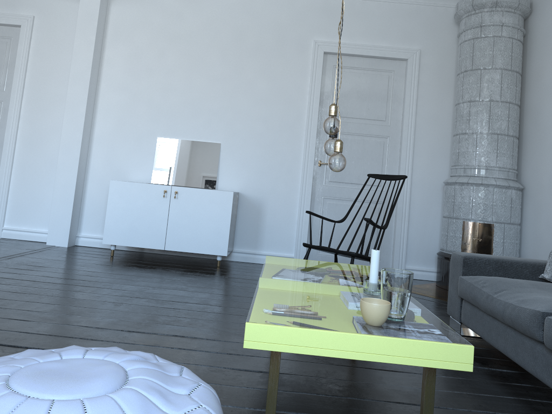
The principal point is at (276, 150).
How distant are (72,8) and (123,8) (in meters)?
0.57

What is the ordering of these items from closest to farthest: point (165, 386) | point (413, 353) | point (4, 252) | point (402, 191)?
point (165, 386) < point (413, 353) < point (4, 252) < point (402, 191)

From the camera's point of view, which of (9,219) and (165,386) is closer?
(165,386)

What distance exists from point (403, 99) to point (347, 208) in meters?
1.34

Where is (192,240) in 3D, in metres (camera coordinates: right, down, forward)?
(-0.80, 0.85, 4.52)

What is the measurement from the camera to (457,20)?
5009mm

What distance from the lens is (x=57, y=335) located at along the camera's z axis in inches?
86.9

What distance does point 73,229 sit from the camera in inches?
196

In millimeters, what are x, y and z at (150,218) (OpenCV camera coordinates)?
(-1200, 648, 4546)

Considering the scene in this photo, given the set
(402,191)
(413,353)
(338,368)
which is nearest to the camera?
(413,353)

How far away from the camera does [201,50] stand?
17.3 feet

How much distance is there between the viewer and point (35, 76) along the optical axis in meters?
5.28

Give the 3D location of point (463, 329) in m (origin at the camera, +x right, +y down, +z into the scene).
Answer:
(1.19, 1.14, 3.02)

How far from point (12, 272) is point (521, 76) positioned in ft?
16.0

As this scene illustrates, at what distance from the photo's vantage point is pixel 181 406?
0.85 metres

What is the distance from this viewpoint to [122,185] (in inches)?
180

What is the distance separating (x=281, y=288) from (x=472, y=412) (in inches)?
206

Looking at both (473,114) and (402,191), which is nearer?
(473,114)

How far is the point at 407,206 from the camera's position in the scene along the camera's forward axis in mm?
5039

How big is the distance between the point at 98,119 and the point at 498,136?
13.5 feet

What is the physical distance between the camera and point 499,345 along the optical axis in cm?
233

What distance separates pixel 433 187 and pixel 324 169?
118cm

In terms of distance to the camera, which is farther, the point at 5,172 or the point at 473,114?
the point at 5,172
